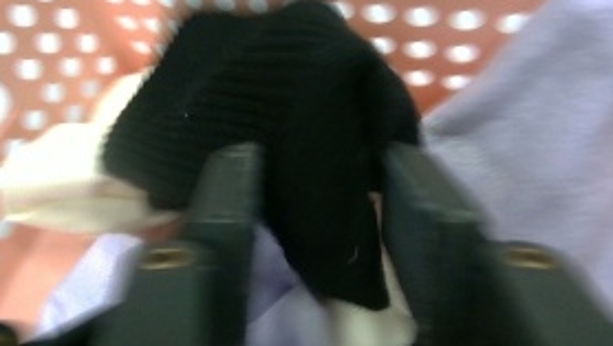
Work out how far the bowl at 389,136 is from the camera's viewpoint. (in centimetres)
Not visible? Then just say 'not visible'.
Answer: not visible
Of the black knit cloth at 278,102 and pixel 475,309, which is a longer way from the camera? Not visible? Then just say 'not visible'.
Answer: black knit cloth at 278,102
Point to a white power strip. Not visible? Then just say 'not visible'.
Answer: not visible
